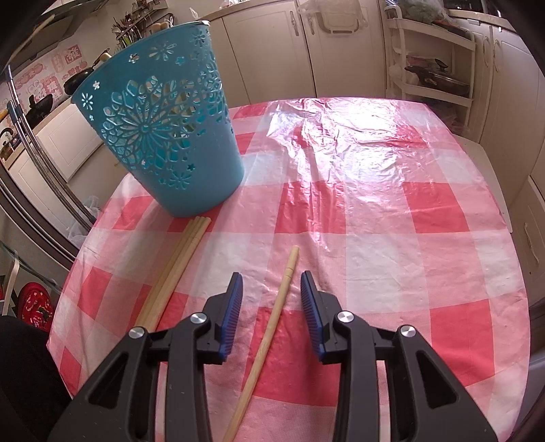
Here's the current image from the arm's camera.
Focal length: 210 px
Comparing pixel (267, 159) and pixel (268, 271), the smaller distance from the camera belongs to pixel (268, 271).
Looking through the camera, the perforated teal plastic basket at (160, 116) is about 110 mm away.
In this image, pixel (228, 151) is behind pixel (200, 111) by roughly 47 mm.
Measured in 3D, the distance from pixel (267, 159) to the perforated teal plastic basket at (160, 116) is 129 mm.
